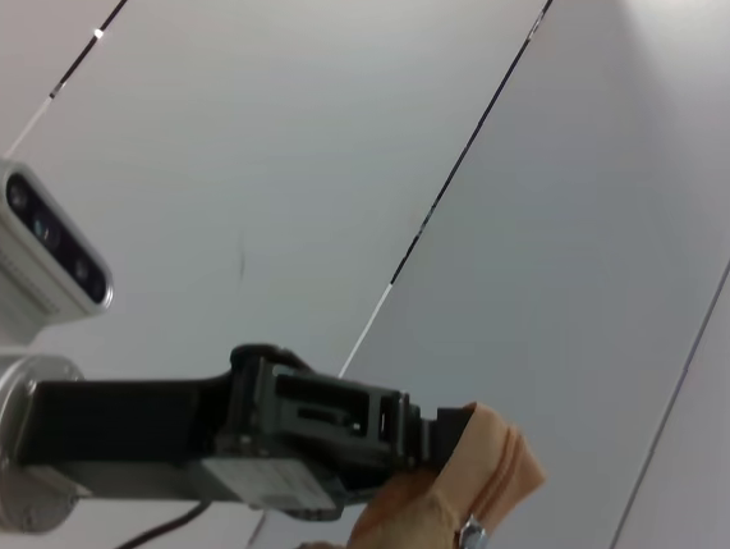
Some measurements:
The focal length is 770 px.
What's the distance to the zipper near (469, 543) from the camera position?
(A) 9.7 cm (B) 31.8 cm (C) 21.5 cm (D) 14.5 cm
C
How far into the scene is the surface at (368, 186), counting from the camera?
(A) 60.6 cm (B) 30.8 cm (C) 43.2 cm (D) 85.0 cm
D
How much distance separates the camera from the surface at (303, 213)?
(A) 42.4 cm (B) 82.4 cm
B
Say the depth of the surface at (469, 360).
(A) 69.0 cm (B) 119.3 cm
A
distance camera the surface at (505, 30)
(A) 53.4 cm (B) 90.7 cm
B
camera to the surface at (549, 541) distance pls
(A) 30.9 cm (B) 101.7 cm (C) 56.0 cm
C
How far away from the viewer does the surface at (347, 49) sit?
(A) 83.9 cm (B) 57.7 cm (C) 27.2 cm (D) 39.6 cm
A
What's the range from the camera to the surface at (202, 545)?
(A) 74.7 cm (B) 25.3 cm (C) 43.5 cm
A
